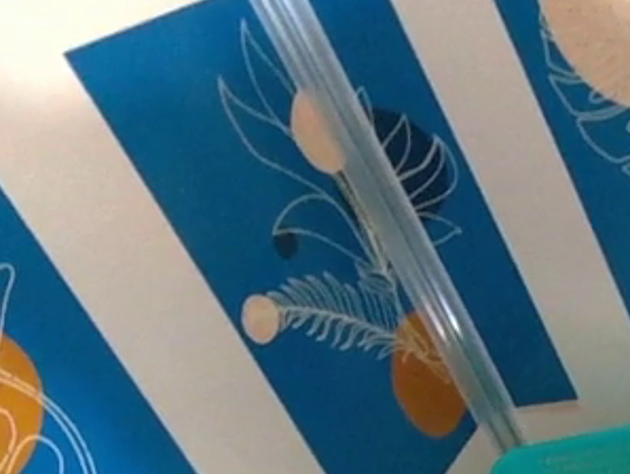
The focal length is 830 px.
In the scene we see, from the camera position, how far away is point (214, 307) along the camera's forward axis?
0.842m

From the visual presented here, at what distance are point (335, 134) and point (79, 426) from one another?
46.0 centimetres

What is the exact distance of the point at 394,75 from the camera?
957 millimetres

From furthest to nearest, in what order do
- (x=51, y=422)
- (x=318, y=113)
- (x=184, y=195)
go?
(x=318, y=113), (x=184, y=195), (x=51, y=422)

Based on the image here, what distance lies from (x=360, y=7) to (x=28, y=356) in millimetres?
509

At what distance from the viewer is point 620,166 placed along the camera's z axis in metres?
0.843

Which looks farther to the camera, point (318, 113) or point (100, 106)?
point (318, 113)

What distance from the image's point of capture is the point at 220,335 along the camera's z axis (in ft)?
2.748

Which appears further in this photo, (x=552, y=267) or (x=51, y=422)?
(x=552, y=267)

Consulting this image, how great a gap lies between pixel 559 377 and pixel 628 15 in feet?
1.472

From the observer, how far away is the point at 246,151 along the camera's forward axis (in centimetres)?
91.9

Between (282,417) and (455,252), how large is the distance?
30.9 cm

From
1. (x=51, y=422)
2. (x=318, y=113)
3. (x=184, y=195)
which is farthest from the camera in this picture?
(x=318, y=113)

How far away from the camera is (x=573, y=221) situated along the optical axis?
901mm

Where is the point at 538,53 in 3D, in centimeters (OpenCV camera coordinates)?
(22.7, -18.5, 84.6)

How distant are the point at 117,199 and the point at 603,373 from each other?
0.588 meters

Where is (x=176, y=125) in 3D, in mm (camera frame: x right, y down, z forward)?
(-134, -108, 866)

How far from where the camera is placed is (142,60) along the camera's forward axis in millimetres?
858

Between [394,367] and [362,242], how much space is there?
0.508 ft

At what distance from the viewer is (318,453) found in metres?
0.882

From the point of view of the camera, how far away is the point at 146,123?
844 millimetres

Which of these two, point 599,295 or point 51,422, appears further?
point 599,295

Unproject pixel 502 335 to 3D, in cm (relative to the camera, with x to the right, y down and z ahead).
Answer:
(23.7, 12.4, 103.2)
